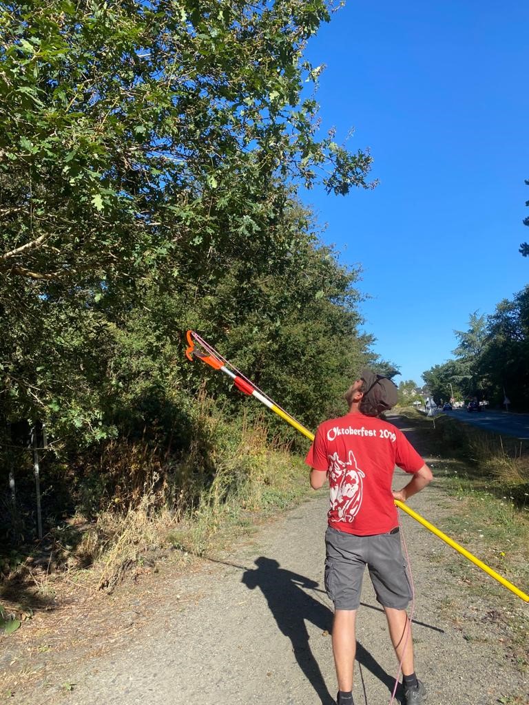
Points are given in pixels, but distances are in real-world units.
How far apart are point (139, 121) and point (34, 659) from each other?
4.08 meters

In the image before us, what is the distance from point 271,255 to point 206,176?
72.1 inches

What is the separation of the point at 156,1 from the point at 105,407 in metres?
4.27

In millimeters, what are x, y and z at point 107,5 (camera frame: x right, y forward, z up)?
(-1431, 4418, 3159)

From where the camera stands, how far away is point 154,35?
4.60 meters

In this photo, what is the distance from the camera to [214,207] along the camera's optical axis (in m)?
4.48

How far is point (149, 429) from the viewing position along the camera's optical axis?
9.67 meters

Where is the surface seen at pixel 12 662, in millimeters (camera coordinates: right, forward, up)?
(-1808, 3490, -2229)

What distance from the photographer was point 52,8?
3.33 m

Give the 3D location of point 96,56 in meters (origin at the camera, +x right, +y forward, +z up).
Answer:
(-1.34, 3.89, 2.37)

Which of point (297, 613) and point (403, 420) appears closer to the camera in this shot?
point (297, 613)

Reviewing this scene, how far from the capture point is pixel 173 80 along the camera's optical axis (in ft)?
14.4

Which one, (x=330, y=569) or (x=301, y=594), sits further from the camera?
(x=301, y=594)

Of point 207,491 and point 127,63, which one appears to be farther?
point 207,491

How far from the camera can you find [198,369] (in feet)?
24.0

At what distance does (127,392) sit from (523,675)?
763 centimetres

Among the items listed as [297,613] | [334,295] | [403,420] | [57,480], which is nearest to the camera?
[297,613]

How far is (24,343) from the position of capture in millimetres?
5230

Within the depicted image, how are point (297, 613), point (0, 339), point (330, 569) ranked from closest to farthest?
point (330, 569) < point (297, 613) < point (0, 339)

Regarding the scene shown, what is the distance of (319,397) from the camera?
15570 mm

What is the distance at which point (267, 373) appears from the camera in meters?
14.0

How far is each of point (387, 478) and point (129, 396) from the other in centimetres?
722

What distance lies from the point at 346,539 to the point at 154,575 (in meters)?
3.37
